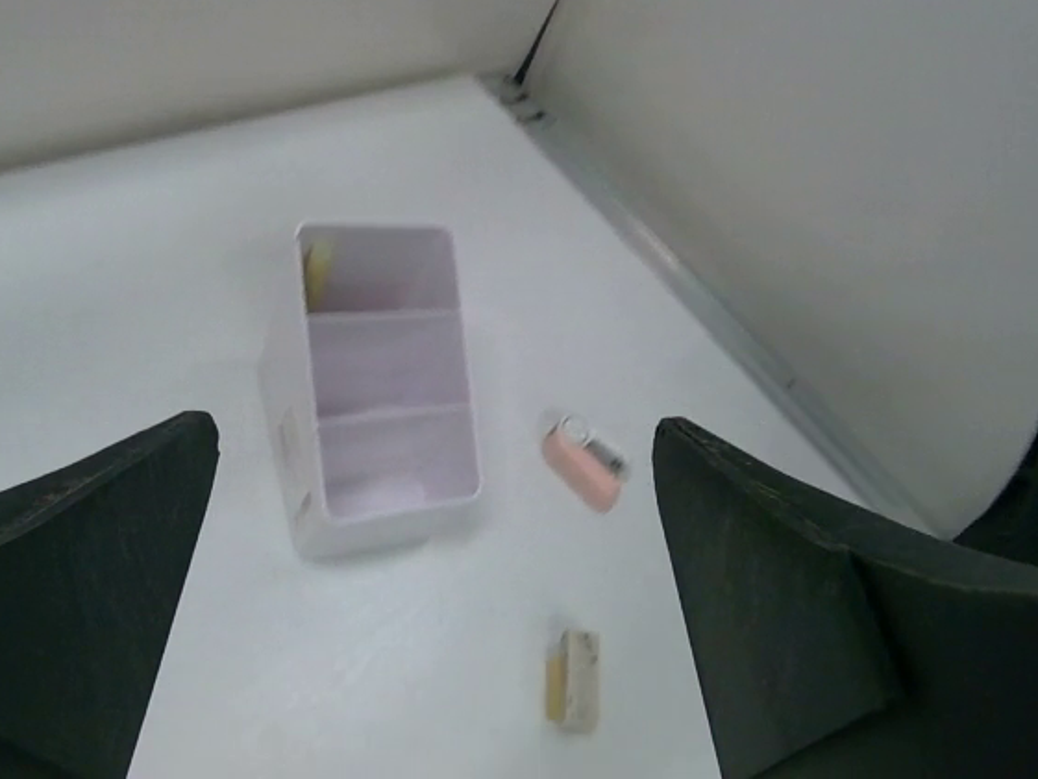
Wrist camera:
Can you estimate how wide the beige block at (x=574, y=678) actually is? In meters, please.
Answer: 0.031 m
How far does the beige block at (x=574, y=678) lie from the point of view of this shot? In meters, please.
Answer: 0.421 m
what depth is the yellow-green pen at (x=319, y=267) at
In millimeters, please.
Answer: 406 mm
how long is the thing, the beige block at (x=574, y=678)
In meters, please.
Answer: 0.057 m
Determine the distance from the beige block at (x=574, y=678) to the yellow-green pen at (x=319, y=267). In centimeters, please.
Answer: 28.0 cm
